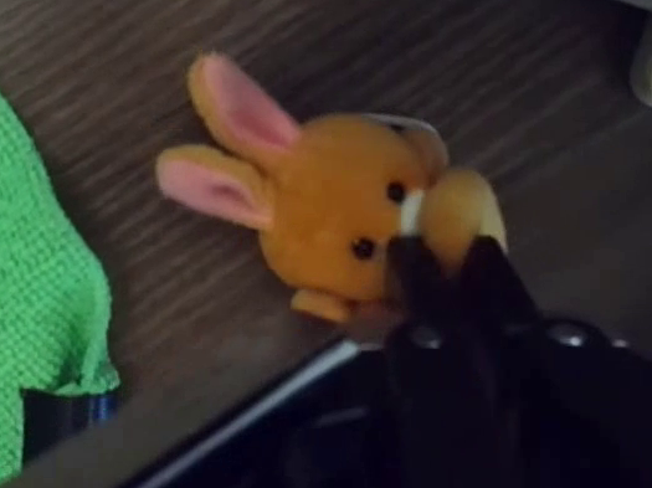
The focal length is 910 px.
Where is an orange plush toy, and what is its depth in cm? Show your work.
Pixel: (337, 183)
Edges: (166, 151), (465, 252)
Apparent span = sqrt((465 - 166)**2 + (252 - 151)**2) = 316 px
Physical span ~ 6.0 cm
Distance from the camera = focal length * physical span / apparent span = 910 * 6.0 / 316 = 17.3 cm
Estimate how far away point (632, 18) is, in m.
0.195
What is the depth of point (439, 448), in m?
0.098
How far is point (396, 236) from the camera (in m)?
0.167
